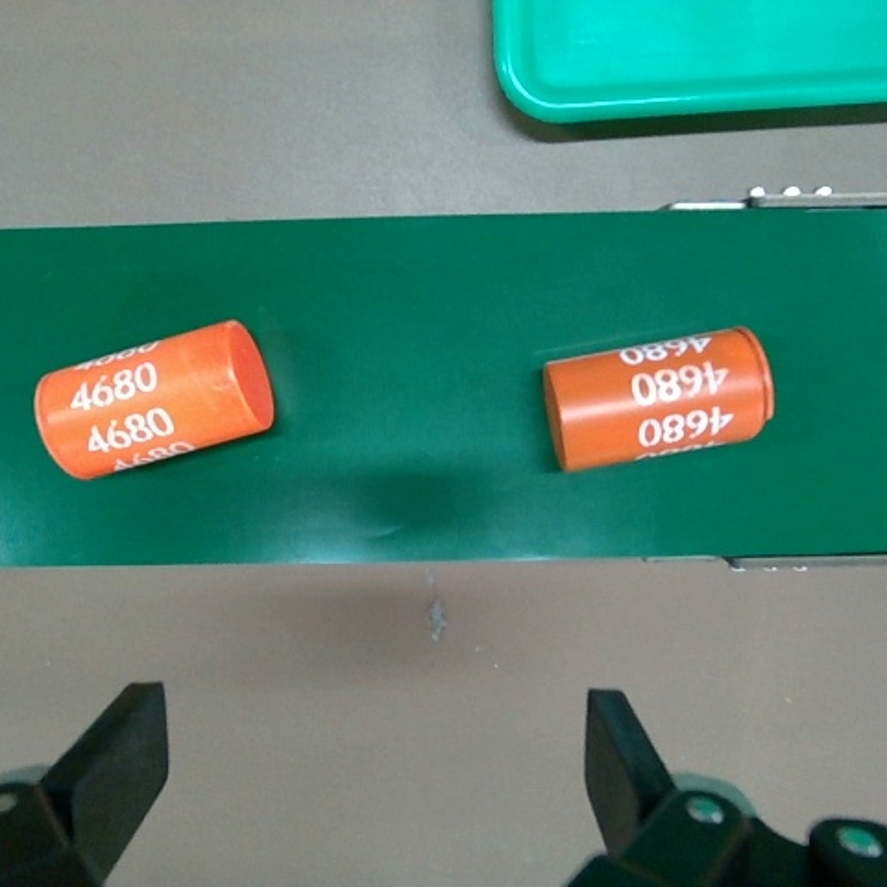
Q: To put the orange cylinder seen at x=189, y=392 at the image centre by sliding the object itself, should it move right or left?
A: right
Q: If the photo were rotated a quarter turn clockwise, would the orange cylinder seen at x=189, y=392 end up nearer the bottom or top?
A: top
